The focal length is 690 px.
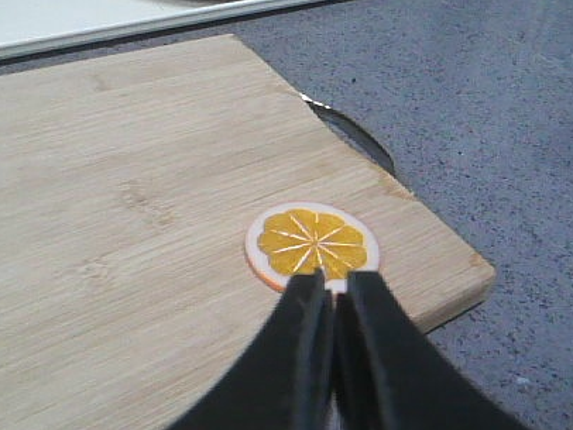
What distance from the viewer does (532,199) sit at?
370mm

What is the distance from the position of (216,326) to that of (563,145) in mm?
257

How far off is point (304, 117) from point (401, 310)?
11.04 inches

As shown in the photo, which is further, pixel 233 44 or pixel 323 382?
pixel 233 44

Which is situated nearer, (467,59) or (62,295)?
(62,295)

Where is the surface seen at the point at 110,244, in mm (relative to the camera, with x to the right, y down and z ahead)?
(-73, 12, 297)

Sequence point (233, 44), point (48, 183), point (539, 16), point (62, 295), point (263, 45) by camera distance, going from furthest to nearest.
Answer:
1. point (539, 16)
2. point (263, 45)
3. point (233, 44)
4. point (48, 183)
5. point (62, 295)

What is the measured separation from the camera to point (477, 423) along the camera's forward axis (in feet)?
0.24

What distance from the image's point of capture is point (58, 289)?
0.910 feet

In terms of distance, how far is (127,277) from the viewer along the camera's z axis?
0.935ft

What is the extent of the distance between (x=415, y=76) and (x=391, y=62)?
0.073ft

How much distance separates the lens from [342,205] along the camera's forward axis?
0.33 metres

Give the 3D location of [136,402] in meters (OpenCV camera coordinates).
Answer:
(-0.050, 0.063, 0.245)

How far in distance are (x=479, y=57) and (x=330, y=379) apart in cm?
42.5

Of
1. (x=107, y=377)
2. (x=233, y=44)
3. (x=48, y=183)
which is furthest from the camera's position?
(x=233, y=44)

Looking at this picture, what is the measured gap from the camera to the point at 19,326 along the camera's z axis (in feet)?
0.87

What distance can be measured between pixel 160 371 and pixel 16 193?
11.5 centimetres

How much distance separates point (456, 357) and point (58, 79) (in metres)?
0.25

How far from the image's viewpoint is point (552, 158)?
1.318 ft

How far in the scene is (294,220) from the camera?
31.1cm

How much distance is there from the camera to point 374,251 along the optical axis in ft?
0.99

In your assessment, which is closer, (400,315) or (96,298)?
(400,315)

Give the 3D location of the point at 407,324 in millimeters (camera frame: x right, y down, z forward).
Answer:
(18, 16, 101)
